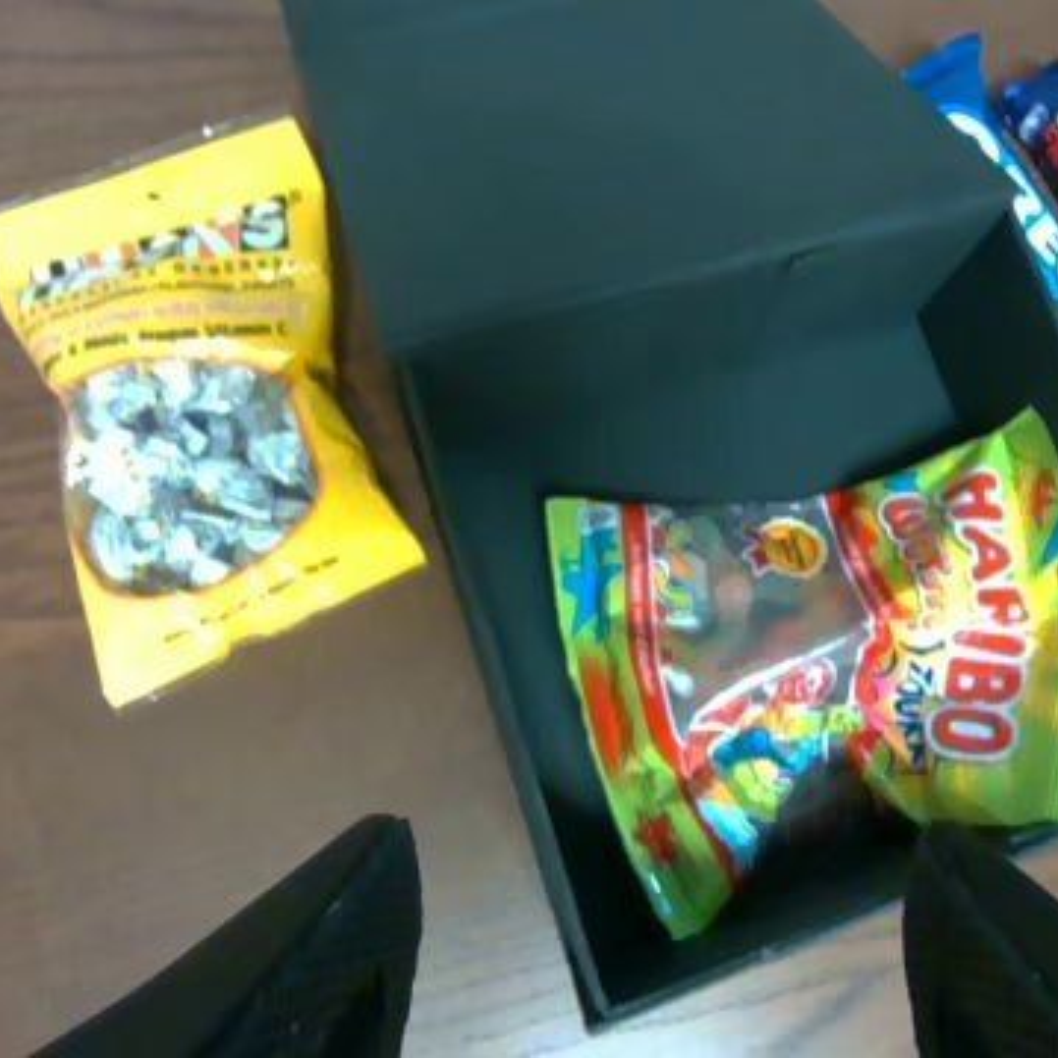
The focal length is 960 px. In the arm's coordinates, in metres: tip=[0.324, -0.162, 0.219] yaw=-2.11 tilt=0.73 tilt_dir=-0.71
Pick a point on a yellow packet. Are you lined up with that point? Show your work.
Yellow packet: pixel (160, 263)
Spot straight below the gripper: (554, 818)
Error right in the image ≈ -0.126 m
Error up in the image ≈ 0.162 m
Image right, in the arm's axes = (cos(yaw), sin(yaw)) = (cos(-2.11), sin(-2.11)) = (-0.513, -0.858)
Image up, in the arm's axes = (-sin(yaw), cos(yaw)) = (0.858, -0.513)
Move = error right × image right + error up × image up = -0.126 × (-0.513, -0.858) + 0.162 × (0.858, -0.513) = (0.204, 0.025) m
New position = tip + move = (0.324, -0.162) + (0.204, 0.025) = (0.528, -0.137) m
Distance to move = √(0.204² + 0.025²) = 0.206 m
Lined up (within 0.02 m)? 0.206 ≥ 0.02, so no
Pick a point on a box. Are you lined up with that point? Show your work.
Box: pixel (685, 237)
Spot straight below the gripper: (554, 818)
Error right in the image ≈ 0.031 m
Error up in the image ≈ 0.161 m
Image right, in the arm's axes = (cos(yaw), sin(yaw)) = (cos(-2.11), sin(-2.11)) = (-0.513, -0.858)
Image up, in the arm's axes = (-sin(yaw), cos(yaw)) = (0.858, -0.513)
Move = error right × image right + error up × image up = 0.031 × (-0.513, -0.858) + 0.161 × (0.858, -0.513) = (0.122, -0.109) m
New position = tip + move = (0.324, -0.162) + (0.122, -0.109) = (0.446, -0.271) m
Distance to move = √(0.122² + (-0.109)²) = 0.164 m
Lined up (within 0.02 m)? 0.164 ≥ 0.02, so no
